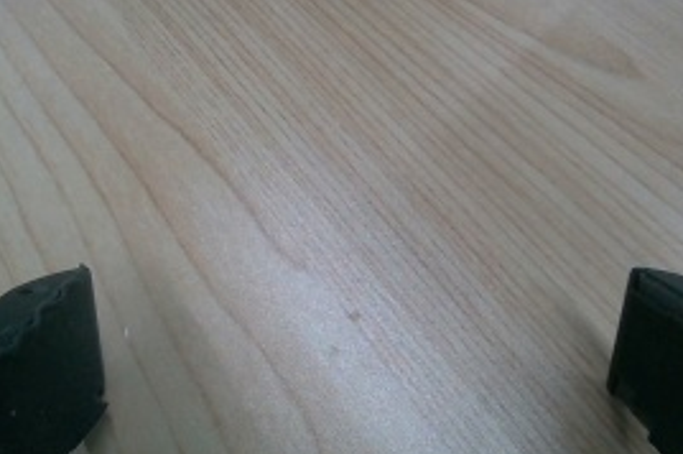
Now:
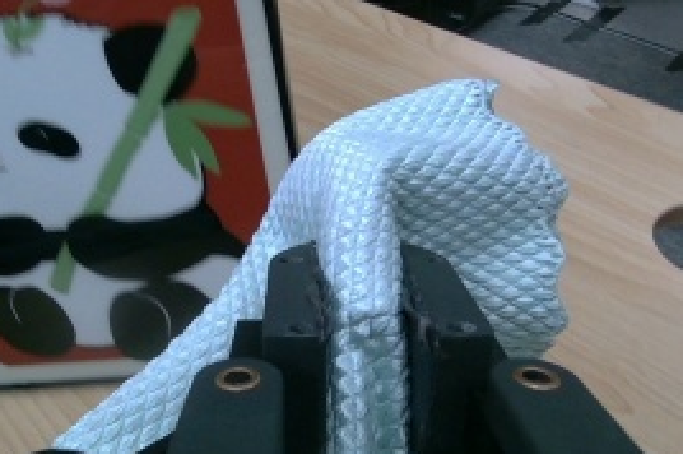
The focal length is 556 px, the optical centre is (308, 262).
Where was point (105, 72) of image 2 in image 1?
out of view
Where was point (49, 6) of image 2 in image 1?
out of view
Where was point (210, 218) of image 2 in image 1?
out of view
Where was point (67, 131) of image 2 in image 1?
out of view
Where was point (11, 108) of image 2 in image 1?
out of view
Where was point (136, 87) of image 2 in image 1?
out of view
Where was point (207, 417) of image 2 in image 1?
on the gripper
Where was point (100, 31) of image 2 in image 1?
out of view
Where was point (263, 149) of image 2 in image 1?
out of view
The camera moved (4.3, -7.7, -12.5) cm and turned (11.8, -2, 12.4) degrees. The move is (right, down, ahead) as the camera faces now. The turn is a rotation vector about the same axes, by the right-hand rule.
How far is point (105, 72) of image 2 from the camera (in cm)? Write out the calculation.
In image 1: out of view, so can't triangulate
Depth ≈ 18.2 cm
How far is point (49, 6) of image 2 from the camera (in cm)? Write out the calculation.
In image 1: out of view, so can't triangulate
Depth ≈ 17.1 cm
